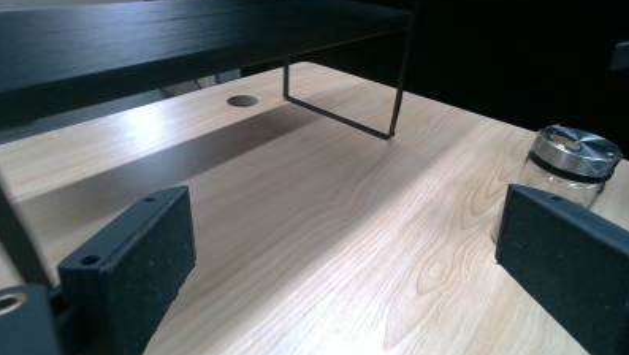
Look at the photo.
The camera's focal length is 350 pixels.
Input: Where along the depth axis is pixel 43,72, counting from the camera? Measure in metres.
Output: 0.204 m.
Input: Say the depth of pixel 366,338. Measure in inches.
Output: 11.8 in.
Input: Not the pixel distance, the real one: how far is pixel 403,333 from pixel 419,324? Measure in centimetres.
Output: 2.0 cm.
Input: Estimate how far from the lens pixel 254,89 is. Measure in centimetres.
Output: 79.3 cm.
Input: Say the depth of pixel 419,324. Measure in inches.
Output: 12.4 in.
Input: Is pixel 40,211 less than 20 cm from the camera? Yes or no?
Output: No.
